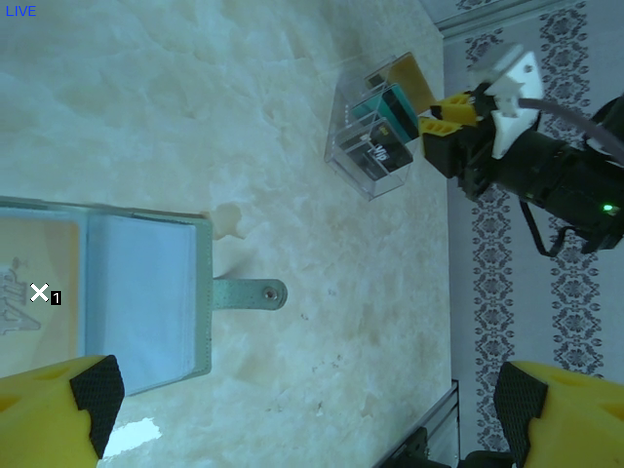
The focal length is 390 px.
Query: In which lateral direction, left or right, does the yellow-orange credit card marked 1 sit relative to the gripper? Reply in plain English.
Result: Left for the yellow-orange credit card marked 1.
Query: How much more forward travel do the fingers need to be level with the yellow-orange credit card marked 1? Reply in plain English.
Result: Around 3 inches to go.
